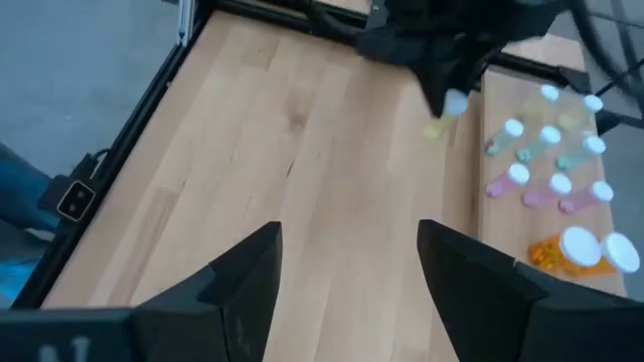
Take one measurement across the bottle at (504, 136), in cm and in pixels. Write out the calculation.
Real size ≈ 6.5 cm
Edge pixels: (487, 154), (519, 122)
Size in the image = √((519 - 487)² + (154 - 122)²) = 45 px
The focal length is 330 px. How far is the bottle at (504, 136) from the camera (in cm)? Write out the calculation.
Depth = focal length · real size / size in the image = 330 · 6.5 / 45 = 47.7 cm
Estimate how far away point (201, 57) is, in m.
0.575
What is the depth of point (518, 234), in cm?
44.5
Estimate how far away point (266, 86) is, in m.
0.562
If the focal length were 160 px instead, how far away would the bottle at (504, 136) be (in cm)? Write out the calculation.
Depth = focal length · real size / size in the image = 160 · 6.5 / 45 = 23.1 cm
